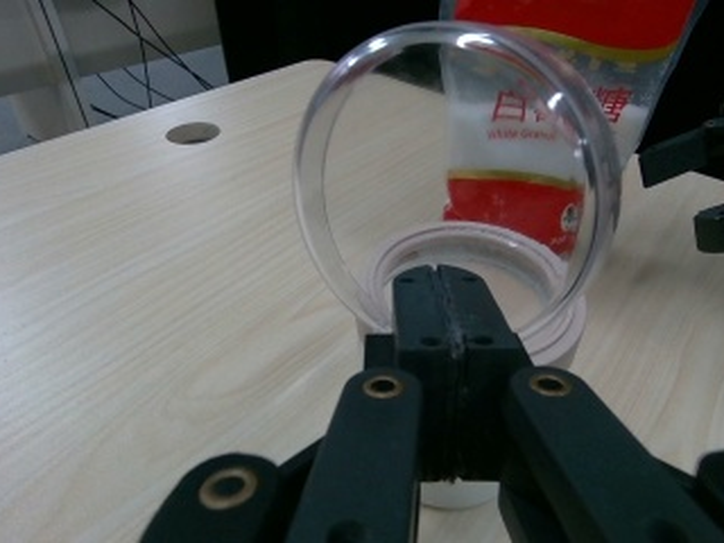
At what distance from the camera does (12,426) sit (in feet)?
0.765

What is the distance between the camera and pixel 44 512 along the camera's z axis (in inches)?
8.02

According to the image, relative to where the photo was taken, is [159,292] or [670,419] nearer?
[670,419]

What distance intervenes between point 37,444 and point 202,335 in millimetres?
86

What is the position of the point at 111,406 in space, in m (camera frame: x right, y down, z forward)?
(-0.118, 0.064, 0.241)

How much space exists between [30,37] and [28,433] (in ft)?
4.810

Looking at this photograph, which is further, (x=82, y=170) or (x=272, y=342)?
(x=82, y=170)

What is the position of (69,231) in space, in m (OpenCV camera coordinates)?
(-0.200, -0.027, 0.349)

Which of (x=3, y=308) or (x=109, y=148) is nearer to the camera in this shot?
(x=3, y=308)

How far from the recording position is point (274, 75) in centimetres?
60.8

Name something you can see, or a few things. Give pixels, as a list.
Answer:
- clear hinged lid [460, 170]

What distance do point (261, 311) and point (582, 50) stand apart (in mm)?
223

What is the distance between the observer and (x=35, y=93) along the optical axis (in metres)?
1.418

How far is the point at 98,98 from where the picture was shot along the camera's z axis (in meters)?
1.517

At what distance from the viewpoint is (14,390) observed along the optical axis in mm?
248

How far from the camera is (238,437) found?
0.228m

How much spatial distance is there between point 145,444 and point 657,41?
315mm

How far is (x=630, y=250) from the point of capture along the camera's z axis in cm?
33.6
